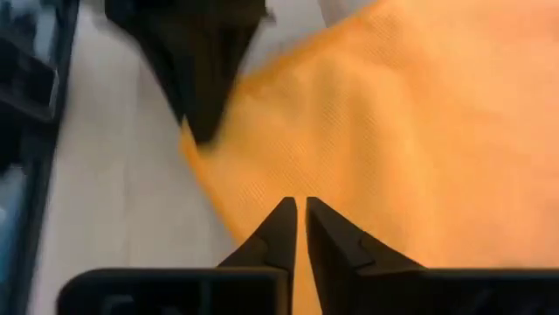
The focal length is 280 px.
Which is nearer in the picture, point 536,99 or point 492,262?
point 492,262

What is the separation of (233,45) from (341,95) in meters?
0.065

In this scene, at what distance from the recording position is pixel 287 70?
17.4 centimetres

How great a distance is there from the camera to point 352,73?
0.541ft

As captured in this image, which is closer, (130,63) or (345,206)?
(345,206)

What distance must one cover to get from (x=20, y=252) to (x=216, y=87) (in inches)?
5.78

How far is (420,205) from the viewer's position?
0.450 ft

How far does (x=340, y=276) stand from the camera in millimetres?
68

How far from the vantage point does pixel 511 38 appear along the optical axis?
16.3 cm

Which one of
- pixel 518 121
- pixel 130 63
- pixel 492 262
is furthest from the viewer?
pixel 130 63

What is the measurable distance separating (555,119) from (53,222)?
0.921 ft

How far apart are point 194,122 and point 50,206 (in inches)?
4.24

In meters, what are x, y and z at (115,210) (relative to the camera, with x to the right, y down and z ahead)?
(-0.094, 0.029, 0.162)

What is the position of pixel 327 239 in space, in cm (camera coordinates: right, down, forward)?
(1.3, 2.2, 7.8)

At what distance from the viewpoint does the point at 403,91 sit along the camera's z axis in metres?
0.158

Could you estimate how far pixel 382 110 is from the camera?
0.506 ft

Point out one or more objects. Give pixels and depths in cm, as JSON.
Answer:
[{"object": "cloth", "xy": [367, 131], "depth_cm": 15.2}]

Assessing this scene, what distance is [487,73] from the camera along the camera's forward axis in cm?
15.7
